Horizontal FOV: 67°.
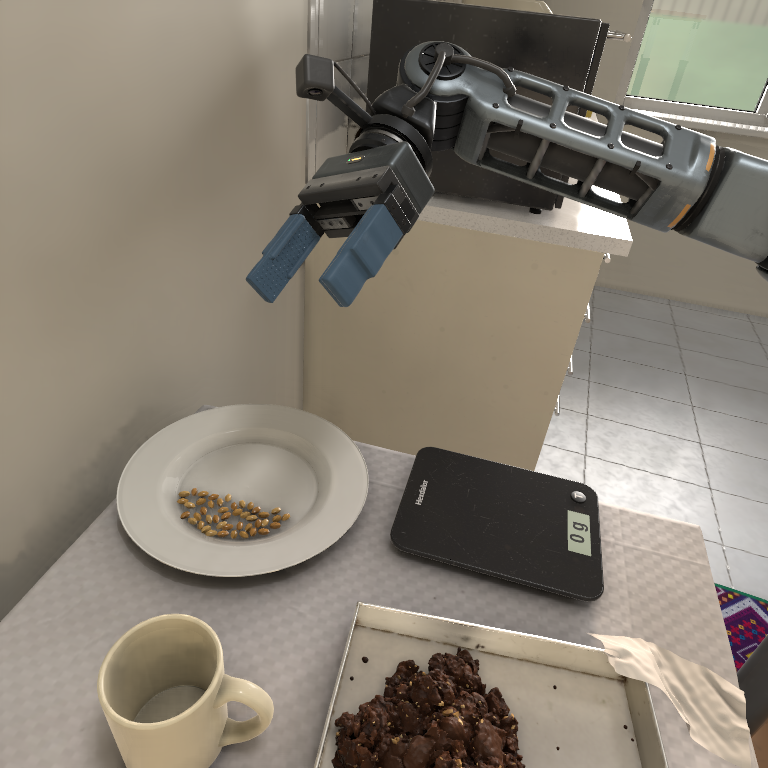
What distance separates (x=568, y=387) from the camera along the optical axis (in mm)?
2303

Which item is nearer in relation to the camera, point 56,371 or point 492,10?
point 56,371

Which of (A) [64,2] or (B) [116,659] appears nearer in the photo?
(B) [116,659]

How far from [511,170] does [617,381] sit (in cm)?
204.4

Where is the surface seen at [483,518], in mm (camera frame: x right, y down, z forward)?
(109, 148, 631)

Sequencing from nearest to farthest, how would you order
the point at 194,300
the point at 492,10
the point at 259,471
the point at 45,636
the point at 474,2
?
the point at 45,636 → the point at 259,471 → the point at 194,300 → the point at 492,10 → the point at 474,2

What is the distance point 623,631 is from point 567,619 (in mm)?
53

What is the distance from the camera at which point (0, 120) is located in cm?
46.2

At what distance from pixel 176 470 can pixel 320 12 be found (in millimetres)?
834

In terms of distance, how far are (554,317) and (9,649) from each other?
3.246 ft

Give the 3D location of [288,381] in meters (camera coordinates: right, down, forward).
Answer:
(-0.214, -0.006, 1.290)

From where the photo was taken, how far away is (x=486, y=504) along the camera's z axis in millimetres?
649

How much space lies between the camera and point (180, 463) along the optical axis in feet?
2.181

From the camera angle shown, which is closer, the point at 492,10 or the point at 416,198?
the point at 416,198

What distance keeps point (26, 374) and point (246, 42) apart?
1.805 feet

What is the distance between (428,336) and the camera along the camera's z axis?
1233 millimetres

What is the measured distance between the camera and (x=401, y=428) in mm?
1385

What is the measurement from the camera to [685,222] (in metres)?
0.495

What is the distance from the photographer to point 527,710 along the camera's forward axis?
478 mm

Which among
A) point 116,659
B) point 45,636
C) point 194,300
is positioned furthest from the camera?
point 194,300

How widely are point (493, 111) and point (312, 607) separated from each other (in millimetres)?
468

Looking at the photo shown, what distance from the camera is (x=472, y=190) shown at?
1089mm

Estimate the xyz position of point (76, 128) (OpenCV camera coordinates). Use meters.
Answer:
(-0.289, -0.240, 0.540)
